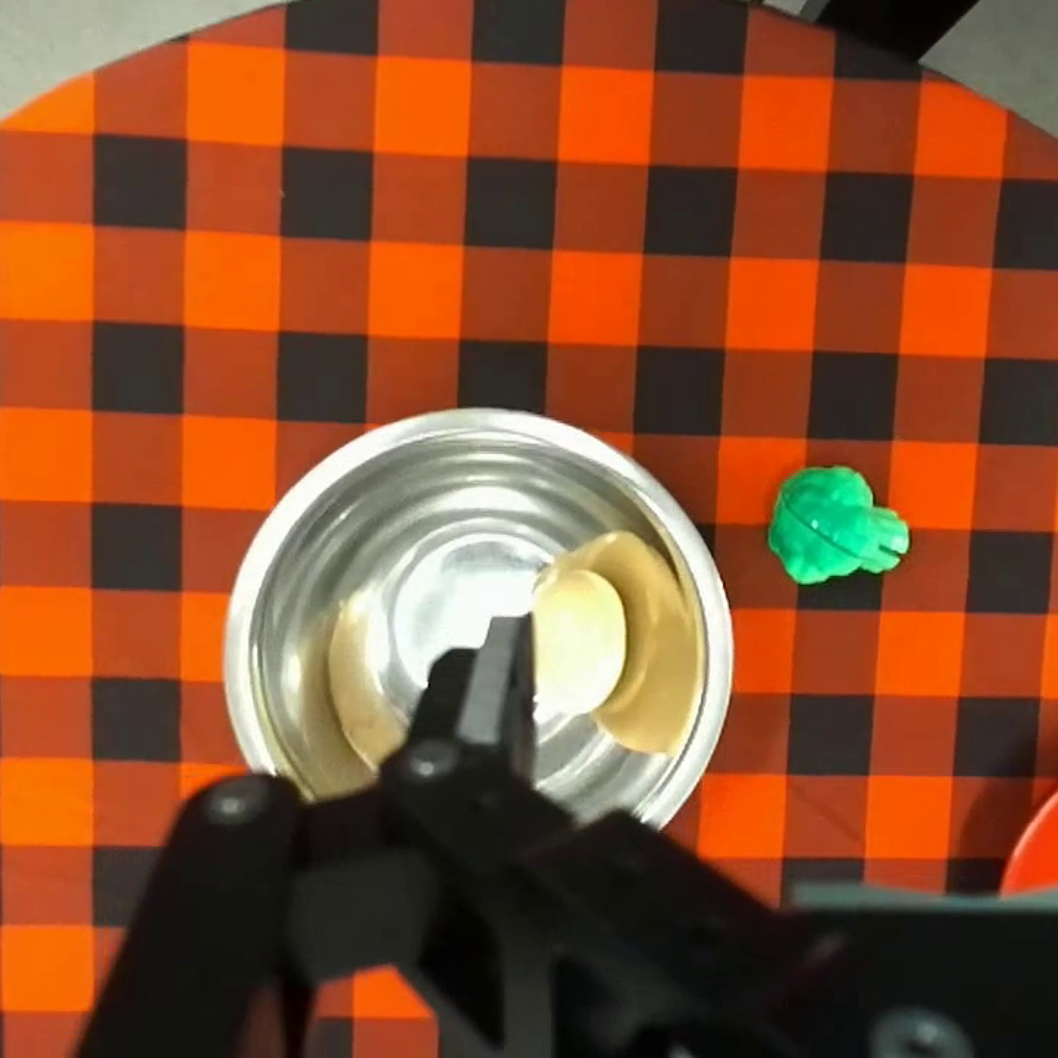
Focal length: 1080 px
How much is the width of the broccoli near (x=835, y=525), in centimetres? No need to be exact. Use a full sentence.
The broccoli near (x=835, y=525) has a width of 6 centimetres.
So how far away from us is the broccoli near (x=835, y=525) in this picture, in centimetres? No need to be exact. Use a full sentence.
The estimated depth of the broccoli near (x=835, y=525) from the camera is 47 centimetres.
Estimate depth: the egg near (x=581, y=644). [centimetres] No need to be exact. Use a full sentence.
The estimated depth of the egg near (x=581, y=644) from the camera is 47 centimetres.
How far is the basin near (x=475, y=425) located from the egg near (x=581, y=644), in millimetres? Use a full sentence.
distance from the basin near (x=475, y=425) to the egg near (x=581, y=644) is roughly 107 millimetres
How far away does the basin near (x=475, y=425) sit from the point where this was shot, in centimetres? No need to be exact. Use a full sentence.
The estimated depth of the basin near (x=475, y=425) from the camera is 43 centimetres.
